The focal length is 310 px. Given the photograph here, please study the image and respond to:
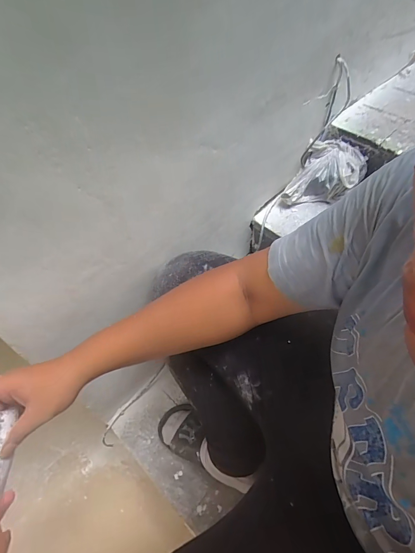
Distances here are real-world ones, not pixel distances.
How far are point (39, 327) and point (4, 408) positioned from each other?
0.110 metres

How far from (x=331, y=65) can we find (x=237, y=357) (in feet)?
2.100

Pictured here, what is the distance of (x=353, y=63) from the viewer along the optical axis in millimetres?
705

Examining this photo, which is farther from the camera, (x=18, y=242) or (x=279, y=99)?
(x=279, y=99)

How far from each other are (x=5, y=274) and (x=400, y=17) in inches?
39.11

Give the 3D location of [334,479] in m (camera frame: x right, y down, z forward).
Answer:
(0.146, 0.234, 0.357)

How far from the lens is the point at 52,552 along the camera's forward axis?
77.4 centimetres

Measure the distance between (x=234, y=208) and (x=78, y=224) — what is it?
0.372m

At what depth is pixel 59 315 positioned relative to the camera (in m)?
0.463

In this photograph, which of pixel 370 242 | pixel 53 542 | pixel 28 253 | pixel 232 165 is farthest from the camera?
pixel 53 542

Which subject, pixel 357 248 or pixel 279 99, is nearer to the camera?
pixel 357 248

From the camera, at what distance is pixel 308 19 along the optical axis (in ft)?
1.733

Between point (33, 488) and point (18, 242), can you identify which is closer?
point (18, 242)

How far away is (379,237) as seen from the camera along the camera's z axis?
0.884 feet

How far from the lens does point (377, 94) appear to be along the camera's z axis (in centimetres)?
91.9

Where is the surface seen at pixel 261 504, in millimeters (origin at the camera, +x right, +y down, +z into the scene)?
(65, 275, 373)

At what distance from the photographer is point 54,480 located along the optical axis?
86.9 cm

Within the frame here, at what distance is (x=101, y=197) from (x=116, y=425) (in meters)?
0.625

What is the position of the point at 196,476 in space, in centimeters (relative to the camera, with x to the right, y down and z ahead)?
(-2.5, 46.6, 72.1)

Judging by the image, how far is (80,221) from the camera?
0.400 meters

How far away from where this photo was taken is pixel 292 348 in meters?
0.474

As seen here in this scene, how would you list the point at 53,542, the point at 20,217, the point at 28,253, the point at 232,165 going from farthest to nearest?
the point at 53,542, the point at 232,165, the point at 28,253, the point at 20,217

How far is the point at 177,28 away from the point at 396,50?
2.923ft
